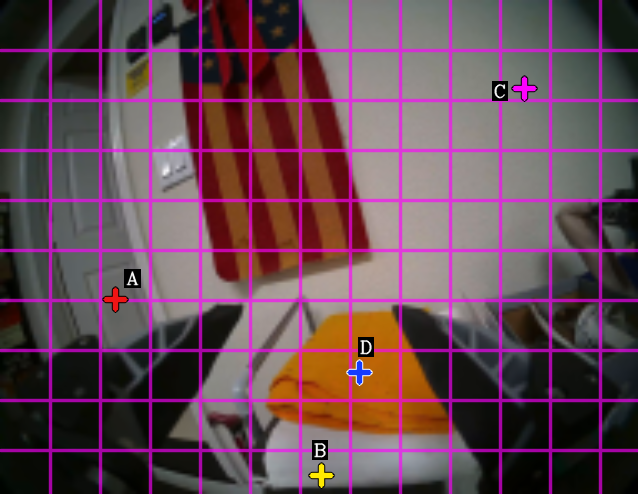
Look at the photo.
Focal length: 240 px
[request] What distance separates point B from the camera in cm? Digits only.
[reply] 16.2
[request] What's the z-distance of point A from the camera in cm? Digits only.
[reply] 108.7
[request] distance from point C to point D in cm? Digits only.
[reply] 60.9
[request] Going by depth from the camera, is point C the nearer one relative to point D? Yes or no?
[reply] No
